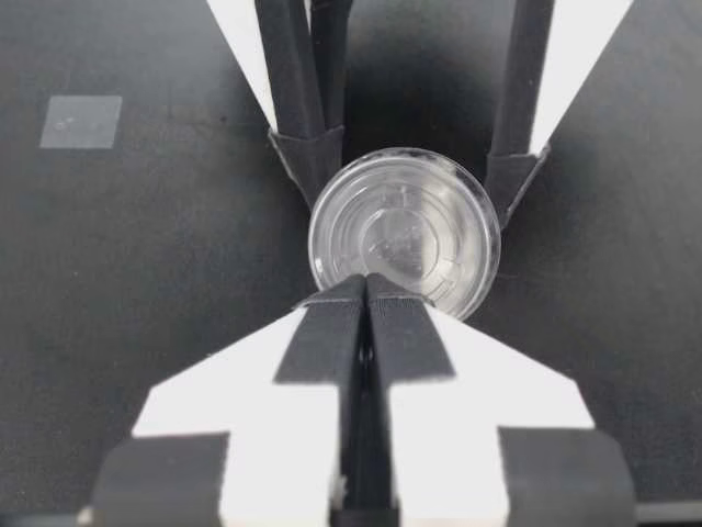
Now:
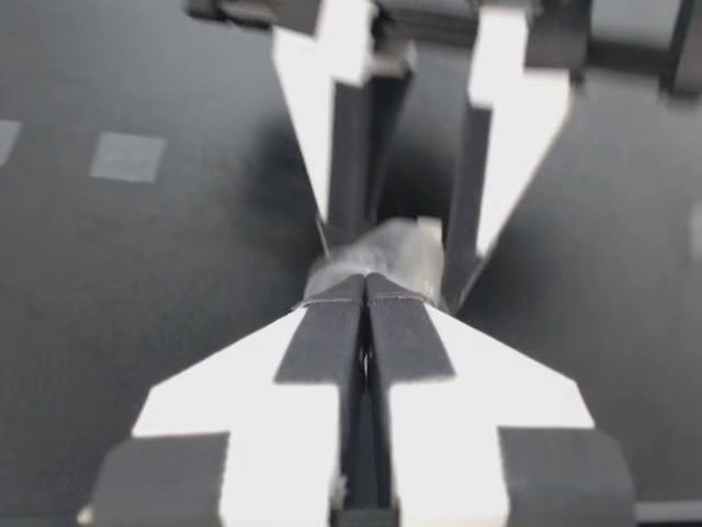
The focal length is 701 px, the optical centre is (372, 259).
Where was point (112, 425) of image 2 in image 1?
[84, 434]
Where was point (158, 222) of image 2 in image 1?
[121, 193]
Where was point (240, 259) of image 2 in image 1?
[219, 228]
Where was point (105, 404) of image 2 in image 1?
[75, 410]
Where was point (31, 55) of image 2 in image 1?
out of view
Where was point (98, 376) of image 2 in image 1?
[64, 378]
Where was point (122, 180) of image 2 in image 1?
[76, 149]
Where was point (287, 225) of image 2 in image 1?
[271, 183]
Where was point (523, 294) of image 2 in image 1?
[557, 239]
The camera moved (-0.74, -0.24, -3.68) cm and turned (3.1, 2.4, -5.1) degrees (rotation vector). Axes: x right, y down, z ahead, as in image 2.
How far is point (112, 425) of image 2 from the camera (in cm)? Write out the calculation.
Match in image 1: (84, 434)
Lens distortion: small
Corrected for the turn = (84, 434) rotated by (-3.1, -2.4, 5.1) degrees = (28, 450)
Disparity in x = 28 - 112 = -84 px
Pixels from centre = 28 - 372 = -344 px
Depth = (focal length * move right - pixels from centre * move ahead) / disparity = (701 * (-0.74) - (-344) * (-3.68)) / (-84) = (-518.74 - 1265.92) / (-84) = -1784.66 / (-84) = 21.2 cm
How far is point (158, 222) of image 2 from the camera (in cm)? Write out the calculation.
Match in image 1: (121, 193)
Lens distortion: small
Corrected for the turn = (121, 193) rotated by (-3.1, -2.4, 5.1) degrees = (94, 207)
Disparity in x = 94 - 158 = -64 px
Pixels from centre = 94 - 372 = -278 px
Depth = (focal length * move right - pixels from centre * move ahead) / disparity = (701 * (-0.74) - (-278) * (-3.68)) / (-64) = (-518.74 - 1023.04) / (-64) = -1541.78 / (-64) = 24.1 cm
